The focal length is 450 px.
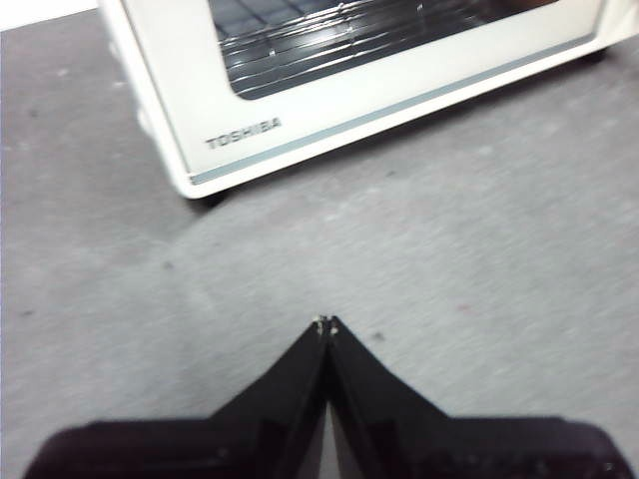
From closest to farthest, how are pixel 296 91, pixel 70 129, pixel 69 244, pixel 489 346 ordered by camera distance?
pixel 489 346, pixel 296 91, pixel 69 244, pixel 70 129

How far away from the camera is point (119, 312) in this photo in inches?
8.97

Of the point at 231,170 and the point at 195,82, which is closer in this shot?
the point at 195,82

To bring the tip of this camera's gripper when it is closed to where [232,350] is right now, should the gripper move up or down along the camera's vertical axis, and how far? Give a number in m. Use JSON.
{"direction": "down", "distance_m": 0.021}

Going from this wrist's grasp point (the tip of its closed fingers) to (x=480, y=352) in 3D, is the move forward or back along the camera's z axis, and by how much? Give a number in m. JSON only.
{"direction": "forward", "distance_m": 0.073}

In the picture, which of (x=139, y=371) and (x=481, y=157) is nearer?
(x=139, y=371)

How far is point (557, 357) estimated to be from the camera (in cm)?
19.1

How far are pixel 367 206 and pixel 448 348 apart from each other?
10.1cm

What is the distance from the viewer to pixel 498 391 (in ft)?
0.601

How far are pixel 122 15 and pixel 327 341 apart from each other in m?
0.155

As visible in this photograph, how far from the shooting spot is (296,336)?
20.9cm

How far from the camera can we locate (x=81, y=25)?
53.2cm

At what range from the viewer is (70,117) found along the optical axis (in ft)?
1.233

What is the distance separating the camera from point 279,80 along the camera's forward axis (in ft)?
0.748

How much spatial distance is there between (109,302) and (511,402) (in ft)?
0.638

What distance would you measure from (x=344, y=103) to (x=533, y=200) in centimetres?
12.0

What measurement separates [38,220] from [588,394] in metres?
0.311

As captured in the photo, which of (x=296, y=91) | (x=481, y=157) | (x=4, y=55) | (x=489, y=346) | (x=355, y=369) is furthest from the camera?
(x=4, y=55)

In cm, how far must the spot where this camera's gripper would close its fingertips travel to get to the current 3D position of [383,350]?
8.3

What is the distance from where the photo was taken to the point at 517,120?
0.313m

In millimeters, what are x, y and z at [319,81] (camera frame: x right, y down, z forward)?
(-4, -83, 238)

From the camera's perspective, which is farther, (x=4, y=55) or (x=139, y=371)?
(x=4, y=55)

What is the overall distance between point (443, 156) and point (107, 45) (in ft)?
1.287

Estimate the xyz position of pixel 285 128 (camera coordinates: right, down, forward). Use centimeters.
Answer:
(-2.3, -6.1, 24.6)

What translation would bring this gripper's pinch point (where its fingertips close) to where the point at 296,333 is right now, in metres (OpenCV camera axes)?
(-0.016, 0.014, 0.087)

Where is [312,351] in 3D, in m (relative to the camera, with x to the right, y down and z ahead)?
(-0.004, 0.026, 0.105)

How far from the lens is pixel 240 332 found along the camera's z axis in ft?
0.700
